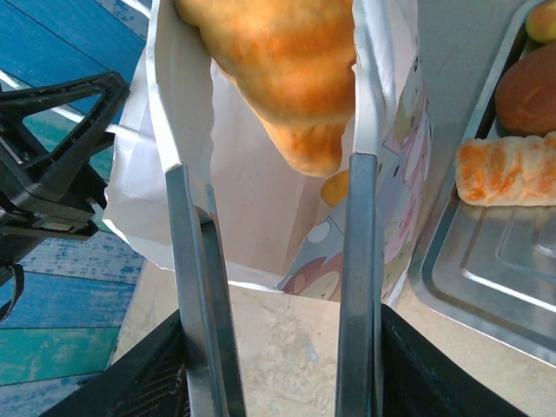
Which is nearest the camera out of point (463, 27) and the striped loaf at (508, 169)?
The striped loaf at (508, 169).
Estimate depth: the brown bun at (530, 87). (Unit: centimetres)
Roughly 29.9 centimetres.
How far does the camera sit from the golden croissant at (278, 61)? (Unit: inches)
Roughly 4.7 inches.
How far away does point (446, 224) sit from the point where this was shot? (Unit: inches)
Roughly 13.4 inches.
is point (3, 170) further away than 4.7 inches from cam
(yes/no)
Yes.
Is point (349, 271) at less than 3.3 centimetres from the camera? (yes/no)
No.
